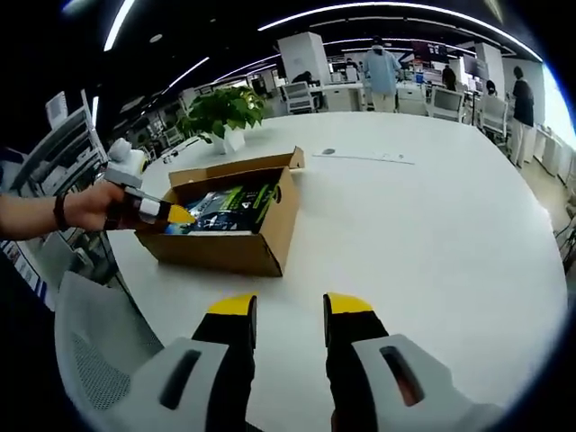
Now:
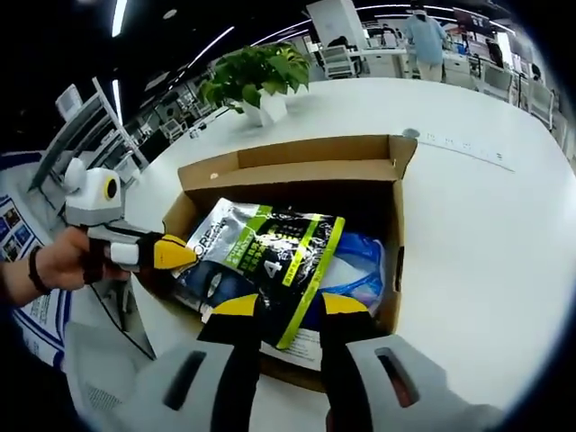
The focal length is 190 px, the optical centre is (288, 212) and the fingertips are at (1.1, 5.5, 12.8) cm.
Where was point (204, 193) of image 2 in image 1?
[185, 189]
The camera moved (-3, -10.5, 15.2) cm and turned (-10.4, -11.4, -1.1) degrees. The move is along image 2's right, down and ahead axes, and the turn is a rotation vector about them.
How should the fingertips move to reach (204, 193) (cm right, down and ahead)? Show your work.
Match in image 1: (185, 189)
Lens distortion: too large to triangulate
Estimated depth ≈ 25.0 cm
Right of the camera ≈ -11.9 cm
Down from the camera ≈ -2.8 cm
Offset = (right, down, depth) - fingertips = (-11.9, -2.8, 25.0) - (1.1, 5.5, 12.8) = (-13.0, -8.3, 12.2) cm
Would closing now pinch that exact spot? no
